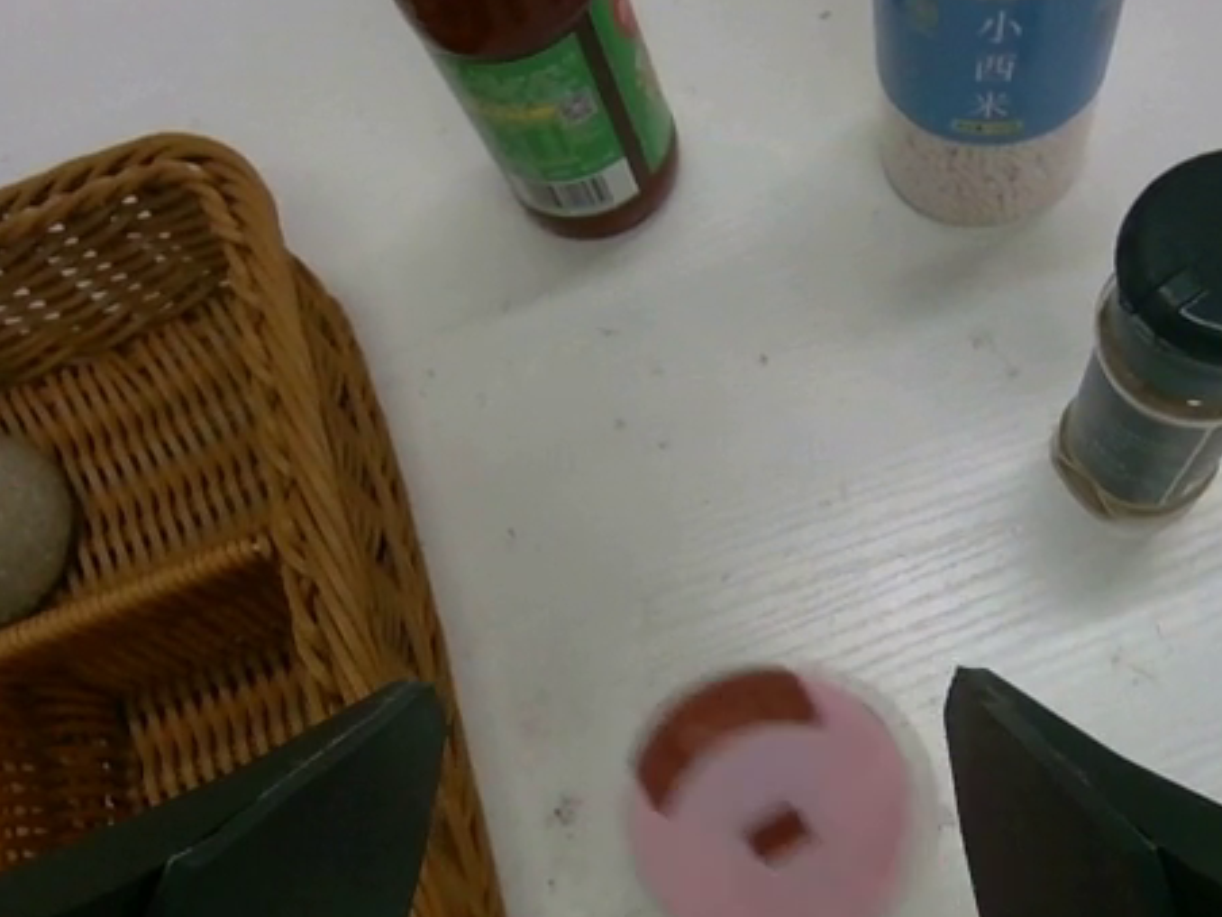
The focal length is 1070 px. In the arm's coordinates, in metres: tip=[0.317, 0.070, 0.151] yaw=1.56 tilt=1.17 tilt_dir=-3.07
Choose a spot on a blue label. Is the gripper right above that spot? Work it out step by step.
Blue label: pixel (988, 71)
Where the gripper would land: (784, 762)
Offset right in the image ≈ 0.054 m
Offset up in the image ≈ 0.150 m
Image right, in the arm's axes = (cos(yaw), sin(yaw)) = (cos(1.56), sin(1.56)) = (0.011, 1.000)
Image up, in the arm's axes = (-sin(yaw), cos(yaw)) = (-1.000, 0.011)
Move = offset right · image right + offset up · image up = 0.054 · (0.011, 1.000) + 0.150 · (-1.000, 0.011) = (-0.149, 0.056) m
Target = tip + move = (0.317, 0.070) + (-0.149, 0.056) = (0.168, 0.126) m
Distance to move = √((-0.149)² + 0.056²) = 0.159 m
Lined up (within 0.02 m)? 0.159 ≥ 0.02, so no
